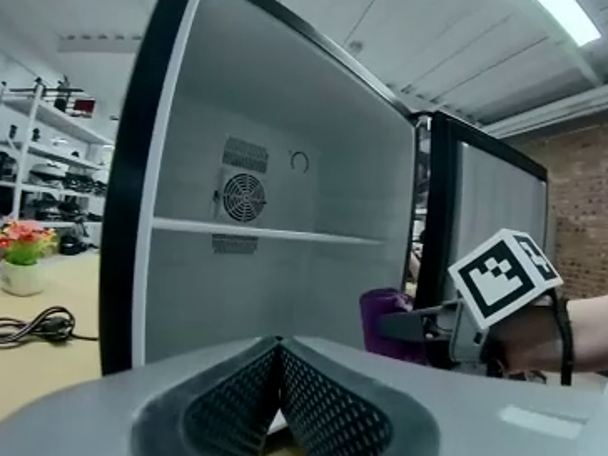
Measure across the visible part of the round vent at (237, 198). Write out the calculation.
Physical size ≈ 7.5 cm
Edges: (222, 198), (264, 198)
Size in pixels = 264 − 222 = 42 px
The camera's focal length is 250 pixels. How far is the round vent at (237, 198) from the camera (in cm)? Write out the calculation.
Depth = focal length × physical size ÷ size in pixels = 250 × 7.5 ÷ 42 = 44.6 cm
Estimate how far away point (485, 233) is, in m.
0.37
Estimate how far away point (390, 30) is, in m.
1.88
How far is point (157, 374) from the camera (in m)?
0.07
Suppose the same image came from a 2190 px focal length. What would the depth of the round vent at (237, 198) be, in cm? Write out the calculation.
Depth = focal length × physical size ÷ size in pixels = 2190 × 7.5 ÷ 42 = 391.1 cm
